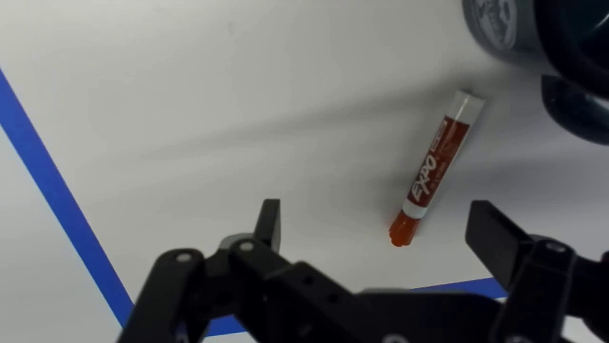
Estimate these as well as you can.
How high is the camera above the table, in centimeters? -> 23.5 cm.
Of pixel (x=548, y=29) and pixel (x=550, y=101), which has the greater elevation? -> Pixel (x=548, y=29).
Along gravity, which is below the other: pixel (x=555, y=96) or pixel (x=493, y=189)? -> Pixel (x=493, y=189).
